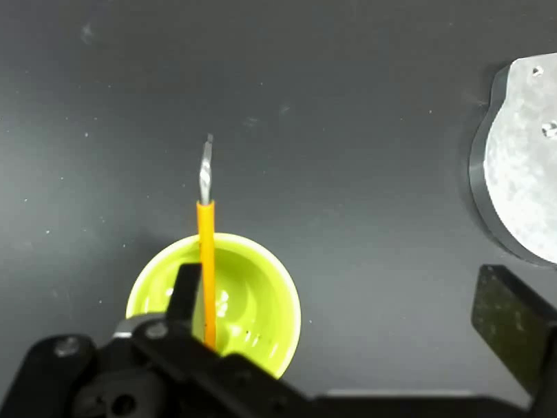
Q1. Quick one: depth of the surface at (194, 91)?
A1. around 36.1 centimeters

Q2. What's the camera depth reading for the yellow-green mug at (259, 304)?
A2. around 32.3 centimeters

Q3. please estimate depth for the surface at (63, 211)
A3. around 32.7 centimeters

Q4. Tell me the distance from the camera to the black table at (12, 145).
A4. around 32.5 centimeters

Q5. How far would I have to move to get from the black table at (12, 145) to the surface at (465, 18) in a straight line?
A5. around 36.0 centimeters

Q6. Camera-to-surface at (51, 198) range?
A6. around 32.6 centimeters

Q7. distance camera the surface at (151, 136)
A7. around 34.8 centimeters

